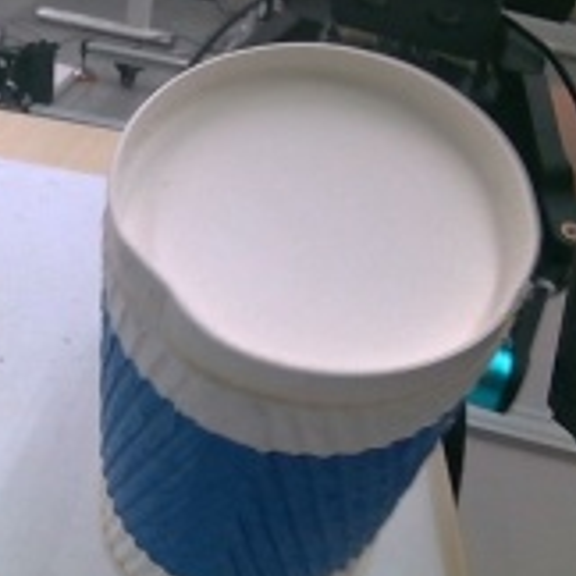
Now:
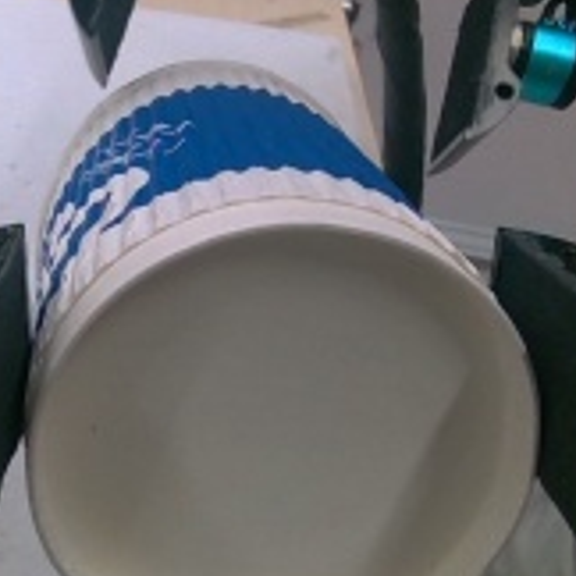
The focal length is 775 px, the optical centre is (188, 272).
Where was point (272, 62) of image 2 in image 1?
hidden
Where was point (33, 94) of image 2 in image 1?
[92, 271]
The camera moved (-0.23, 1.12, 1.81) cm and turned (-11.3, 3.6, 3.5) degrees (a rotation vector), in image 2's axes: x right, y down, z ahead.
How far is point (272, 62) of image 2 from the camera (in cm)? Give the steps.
In image 1: hidden, so can't triangulate
Estimated depth ≈ 45.3 cm
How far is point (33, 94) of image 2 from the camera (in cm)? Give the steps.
In image 1: (92, 271)
Lens distortion: small
Corrected for the turn = (92, 271) rotated by (11.3, -3.6, -3.5) degrees = (35, 123)
Parallax in y = 123 - 94 = 29 px
Pixels from centre = 123 - 272 = -149 px
Depth = (focal length × move down - pixels from centre × move ahead) / parallax = (775 × 1.12 - (-149) × 1.81) / 29 = (868 - (-269.69)) / 29 = 1137.69 / 29 = 39.2 cm
